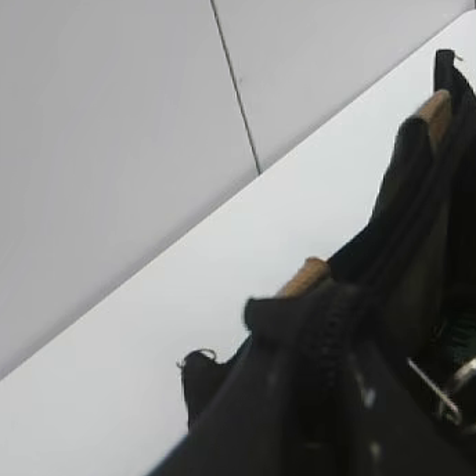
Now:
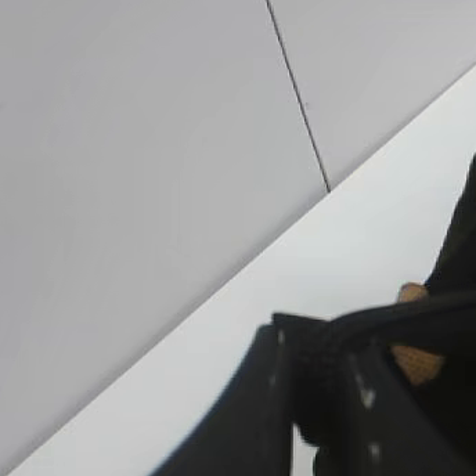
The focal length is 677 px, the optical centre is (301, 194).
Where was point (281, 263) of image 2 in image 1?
[206, 247]
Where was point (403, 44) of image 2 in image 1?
[342, 24]
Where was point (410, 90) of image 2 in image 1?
[347, 73]
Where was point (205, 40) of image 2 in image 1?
[131, 1]
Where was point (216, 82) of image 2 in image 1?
[142, 48]
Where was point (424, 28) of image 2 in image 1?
[364, 9]
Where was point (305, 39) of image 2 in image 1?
[240, 9]
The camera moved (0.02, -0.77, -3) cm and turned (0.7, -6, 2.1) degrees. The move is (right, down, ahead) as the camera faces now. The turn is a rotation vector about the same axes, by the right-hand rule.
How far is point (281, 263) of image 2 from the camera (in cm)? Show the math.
In image 1: (206, 247)
Lens distortion: small
With the camera's turn undone = (206, 247) rotated by (-0.7, 6, -2.1) degrees = (280, 257)
Disparity in y = 257 - 263 = -6 px, too small to triangulate
Depth ~ 58.4 cm
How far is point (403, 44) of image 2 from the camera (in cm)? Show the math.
In image 1: (342, 24)
Lens distortion: small
With the camera's turn undone = (342, 24) rotated by (-0.7, 6, -2.1) degrees = (407, 28)
Disparity in y = 28 - 44 = -16 px
Pixels from centre = 28 - 194 = -166 px
Depth = (focal length * move down - pixels from centre * move ahead) / disparity = (677 * (-0.77) - (-166) * (-3)) / (-16) = (-521.29 - 498) / (-16) = -1019.29 / (-16) = 63.7 cm
